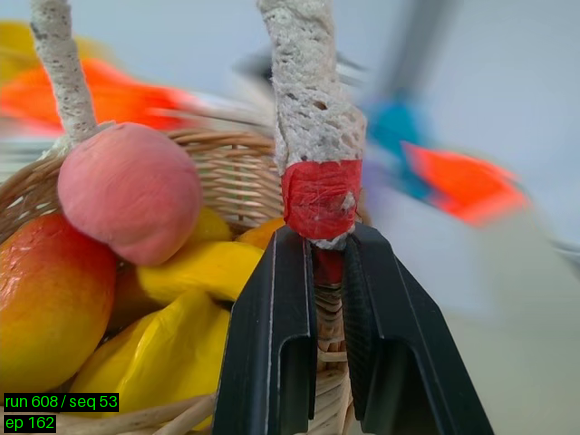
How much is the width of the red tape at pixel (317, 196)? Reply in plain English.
Maybe 1.6 cm.
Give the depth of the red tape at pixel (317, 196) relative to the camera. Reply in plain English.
I'd estimate 7.4 cm.
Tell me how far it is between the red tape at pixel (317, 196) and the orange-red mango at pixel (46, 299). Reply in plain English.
About 12.5 cm, straight-line.
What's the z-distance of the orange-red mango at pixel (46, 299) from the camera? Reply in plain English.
About 14.0 cm from the camera.
